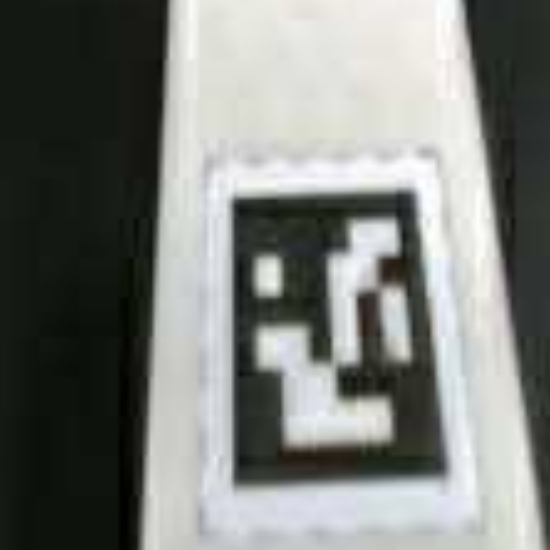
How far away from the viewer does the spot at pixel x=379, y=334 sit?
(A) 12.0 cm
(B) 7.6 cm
(B)
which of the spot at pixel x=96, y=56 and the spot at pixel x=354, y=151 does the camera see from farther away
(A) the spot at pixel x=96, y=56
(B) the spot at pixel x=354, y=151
(A)
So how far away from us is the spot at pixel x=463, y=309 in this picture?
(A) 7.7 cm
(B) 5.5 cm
(A)
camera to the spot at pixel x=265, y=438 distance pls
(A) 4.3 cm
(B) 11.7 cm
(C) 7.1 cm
(C)
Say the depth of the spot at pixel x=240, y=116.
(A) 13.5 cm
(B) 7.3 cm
(B)
